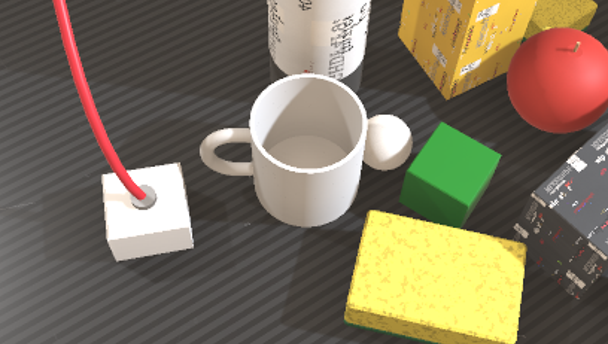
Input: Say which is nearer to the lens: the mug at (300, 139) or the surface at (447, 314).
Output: the surface at (447, 314)
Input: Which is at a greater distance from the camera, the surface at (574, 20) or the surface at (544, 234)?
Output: the surface at (574, 20)
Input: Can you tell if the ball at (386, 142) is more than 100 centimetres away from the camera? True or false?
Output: false
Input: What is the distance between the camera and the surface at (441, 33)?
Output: 64.3 centimetres
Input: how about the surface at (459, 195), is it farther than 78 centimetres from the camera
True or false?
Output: false
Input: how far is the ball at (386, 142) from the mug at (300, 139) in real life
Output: 7.7 centimetres
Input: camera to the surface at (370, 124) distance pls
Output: 63.0 centimetres
